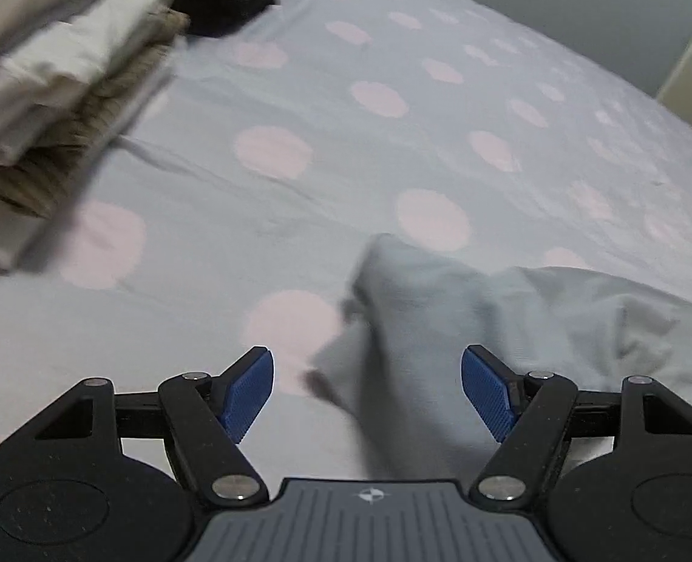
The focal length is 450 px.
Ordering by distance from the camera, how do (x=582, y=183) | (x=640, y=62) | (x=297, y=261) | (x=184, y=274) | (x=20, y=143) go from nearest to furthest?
(x=20, y=143), (x=184, y=274), (x=297, y=261), (x=582, y=183), (x=640, y=62)

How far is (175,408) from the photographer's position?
3.39 inches

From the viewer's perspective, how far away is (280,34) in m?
0.52

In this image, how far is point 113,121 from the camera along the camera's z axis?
29.3 cm

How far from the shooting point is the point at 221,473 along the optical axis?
0.07 m

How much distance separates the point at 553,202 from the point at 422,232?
0.20 metres

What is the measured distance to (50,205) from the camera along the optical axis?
0.23 m

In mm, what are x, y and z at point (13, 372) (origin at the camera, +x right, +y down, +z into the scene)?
(-188, 56, 200)

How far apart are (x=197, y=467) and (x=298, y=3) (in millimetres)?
721

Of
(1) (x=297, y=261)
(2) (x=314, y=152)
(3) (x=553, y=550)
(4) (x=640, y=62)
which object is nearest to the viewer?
(3) (x=553, y=550)

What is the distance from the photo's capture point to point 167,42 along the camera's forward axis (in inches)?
14.07

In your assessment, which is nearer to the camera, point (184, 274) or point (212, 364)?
point (212, 364)

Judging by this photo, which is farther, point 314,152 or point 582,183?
point 582,183

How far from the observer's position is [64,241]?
0.858ft

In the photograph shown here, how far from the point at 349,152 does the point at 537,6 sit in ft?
5.86

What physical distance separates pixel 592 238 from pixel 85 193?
49.9cm

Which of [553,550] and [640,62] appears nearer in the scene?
[553,550]

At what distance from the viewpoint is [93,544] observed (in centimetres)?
4.6

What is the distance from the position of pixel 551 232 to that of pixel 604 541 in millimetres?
434

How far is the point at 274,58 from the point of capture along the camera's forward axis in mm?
476

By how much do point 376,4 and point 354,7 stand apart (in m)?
0.08

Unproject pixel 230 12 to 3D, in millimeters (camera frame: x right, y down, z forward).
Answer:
(-142, -316, 456)

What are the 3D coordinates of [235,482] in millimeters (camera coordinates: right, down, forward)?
(-17, 32, 65)
